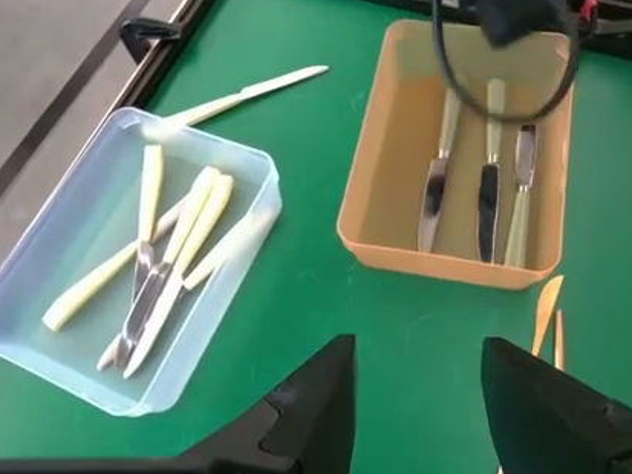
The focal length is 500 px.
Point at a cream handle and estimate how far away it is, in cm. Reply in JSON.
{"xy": [222, 188], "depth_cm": 50.6}
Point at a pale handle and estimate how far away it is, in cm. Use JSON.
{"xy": [150, 182], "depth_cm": 51.3}
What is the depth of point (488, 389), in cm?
10.0
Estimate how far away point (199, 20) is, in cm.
60.6
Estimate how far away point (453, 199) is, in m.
0.497
